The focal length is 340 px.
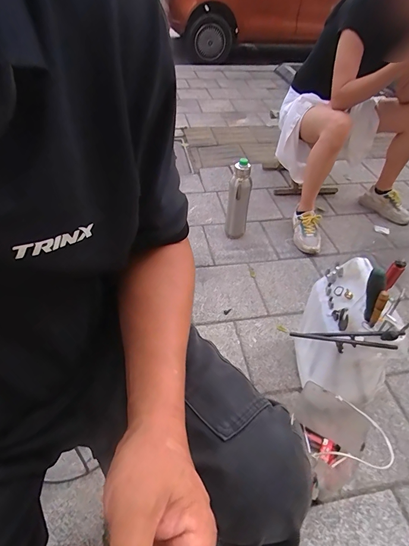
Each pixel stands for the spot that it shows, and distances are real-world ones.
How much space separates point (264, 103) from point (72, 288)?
230.7 cm

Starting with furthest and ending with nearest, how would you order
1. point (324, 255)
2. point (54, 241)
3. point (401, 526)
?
point (324, 255) > point (401, 526) > point (54, 241)

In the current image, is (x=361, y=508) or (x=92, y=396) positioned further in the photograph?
(x=361, y=508)

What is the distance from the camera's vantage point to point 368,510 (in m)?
0.71

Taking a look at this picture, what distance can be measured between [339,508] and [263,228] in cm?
95.2

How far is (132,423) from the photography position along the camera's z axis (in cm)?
27.4

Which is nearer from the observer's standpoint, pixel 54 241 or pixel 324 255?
pixel 54 241

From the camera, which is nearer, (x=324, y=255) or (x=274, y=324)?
(x=274, y=324)

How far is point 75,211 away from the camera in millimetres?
221

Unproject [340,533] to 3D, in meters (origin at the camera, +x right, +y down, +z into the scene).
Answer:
(0.275, 0.527, 0.683)

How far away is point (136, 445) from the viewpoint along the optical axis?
9.62 inches

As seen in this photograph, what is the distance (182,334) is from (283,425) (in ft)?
0.43

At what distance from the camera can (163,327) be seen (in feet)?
1.10

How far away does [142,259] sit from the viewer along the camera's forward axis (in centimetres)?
36.2

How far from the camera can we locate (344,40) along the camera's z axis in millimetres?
1032

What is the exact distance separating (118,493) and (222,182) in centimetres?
152.5

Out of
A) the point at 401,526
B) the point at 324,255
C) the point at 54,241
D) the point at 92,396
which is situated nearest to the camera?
the point at 54,241

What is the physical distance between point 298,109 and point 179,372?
117.8 centimetres

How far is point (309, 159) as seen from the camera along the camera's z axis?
1265mm

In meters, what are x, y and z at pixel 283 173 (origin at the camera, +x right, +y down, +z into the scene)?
(0.381, -0.477, 1.618)

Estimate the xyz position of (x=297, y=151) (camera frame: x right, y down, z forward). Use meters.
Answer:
(0.364, -0.476, 1.320)

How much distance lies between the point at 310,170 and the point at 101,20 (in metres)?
1.20

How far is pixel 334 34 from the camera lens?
1.09 metres
